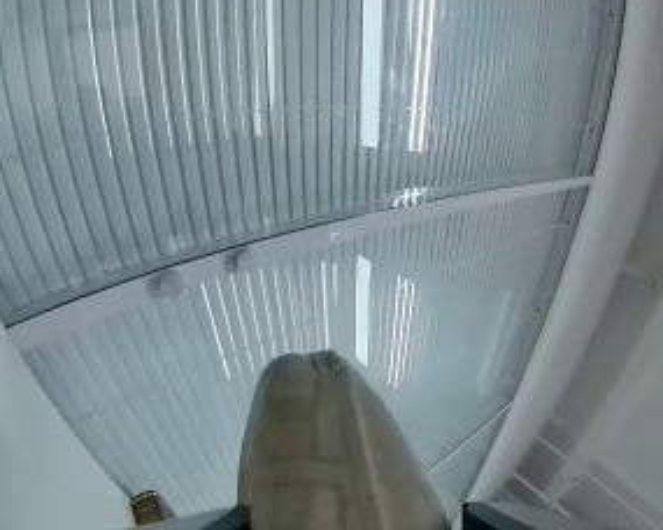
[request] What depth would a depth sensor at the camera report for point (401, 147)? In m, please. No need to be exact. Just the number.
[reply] 0.57
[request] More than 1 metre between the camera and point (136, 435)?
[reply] Nope.
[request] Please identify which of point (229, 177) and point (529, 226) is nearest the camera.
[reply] point (229, 177)
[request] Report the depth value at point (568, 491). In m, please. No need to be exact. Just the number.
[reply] 2.29
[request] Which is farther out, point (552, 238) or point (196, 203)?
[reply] point (552, 238)
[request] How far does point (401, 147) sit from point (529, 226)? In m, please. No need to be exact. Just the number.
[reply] 0.62
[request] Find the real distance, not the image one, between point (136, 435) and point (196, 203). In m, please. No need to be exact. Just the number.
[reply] 0.36
